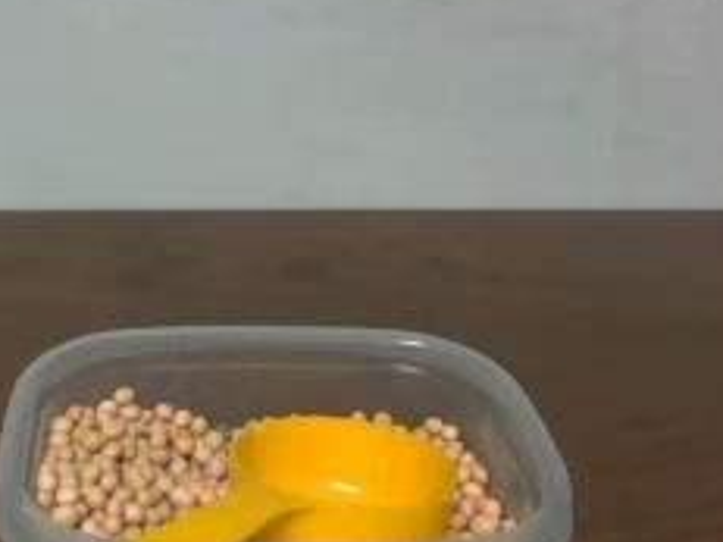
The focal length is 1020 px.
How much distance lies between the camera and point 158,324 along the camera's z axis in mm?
487

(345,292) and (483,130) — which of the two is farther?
(483,130)

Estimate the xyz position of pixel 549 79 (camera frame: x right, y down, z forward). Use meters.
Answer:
(0.105, -0.110, 0.641)

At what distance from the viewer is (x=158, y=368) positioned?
0.334 m

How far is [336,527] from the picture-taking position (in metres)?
0.264

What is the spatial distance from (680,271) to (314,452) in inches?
13.12

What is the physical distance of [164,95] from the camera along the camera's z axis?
58.9 centimetres

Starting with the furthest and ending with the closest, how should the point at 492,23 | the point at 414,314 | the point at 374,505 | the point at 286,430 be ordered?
the point at 492,23
the point at 414,314
the point at 286,430
the point at 374,505

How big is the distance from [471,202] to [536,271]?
104 millimetres

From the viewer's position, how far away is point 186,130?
0.600 metres

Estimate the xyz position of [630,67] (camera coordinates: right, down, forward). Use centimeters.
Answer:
(15.2, -11.7, 64.9)

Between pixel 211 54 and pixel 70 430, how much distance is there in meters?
0.327

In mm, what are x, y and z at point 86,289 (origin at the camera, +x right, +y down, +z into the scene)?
(-142, 9, 511)

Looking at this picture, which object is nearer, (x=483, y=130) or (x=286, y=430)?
(x=286, y=430)

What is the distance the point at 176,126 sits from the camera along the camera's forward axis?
598 millimetres

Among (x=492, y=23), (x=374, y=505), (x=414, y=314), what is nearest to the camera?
(x=374, y=505)

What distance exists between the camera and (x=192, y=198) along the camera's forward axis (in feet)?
2.032

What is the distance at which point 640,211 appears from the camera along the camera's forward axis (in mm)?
665

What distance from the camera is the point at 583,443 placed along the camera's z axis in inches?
16.81

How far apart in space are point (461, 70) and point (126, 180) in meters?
0.205

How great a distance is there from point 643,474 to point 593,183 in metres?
0.299

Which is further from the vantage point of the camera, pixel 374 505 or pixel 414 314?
pixel 414 314

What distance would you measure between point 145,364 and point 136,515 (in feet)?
0.219
